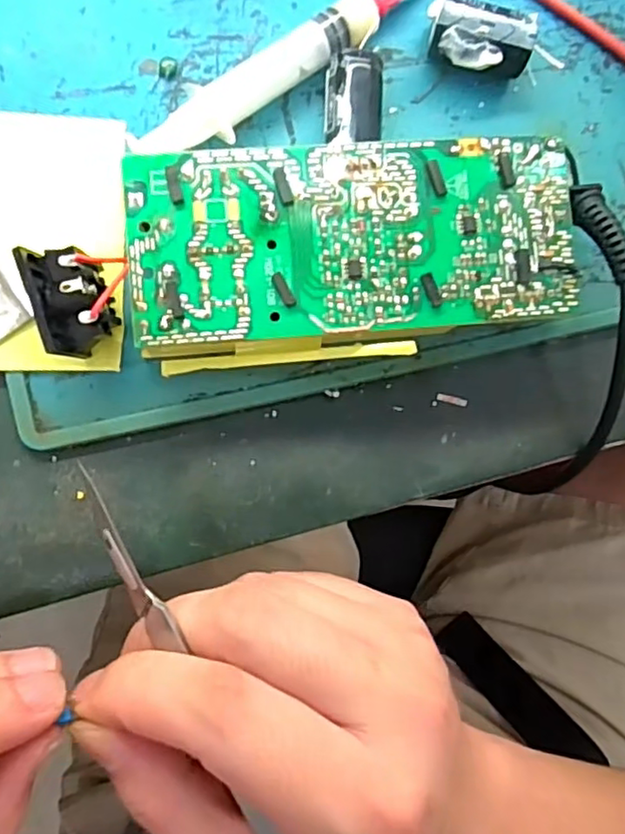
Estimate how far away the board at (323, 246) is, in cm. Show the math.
Endpoints: (128, 258), (572, 221)
Physical size: about 13.9 cm
Apparent size = sqrt((572 - 128)^2 + (258 - 221)^2) = 446 px
Focal length: about 620 px
Depth = focal length * physical size / apparent size = 620 * 13.9 / 446 = 19.3 cm
